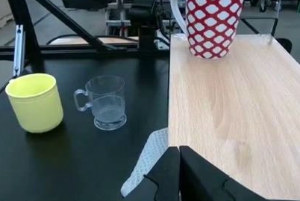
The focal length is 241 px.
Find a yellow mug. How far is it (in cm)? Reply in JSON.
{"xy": [35, 102], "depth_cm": 42.1}
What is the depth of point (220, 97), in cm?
29.6
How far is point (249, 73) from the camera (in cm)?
34.3
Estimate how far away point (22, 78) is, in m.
0.456
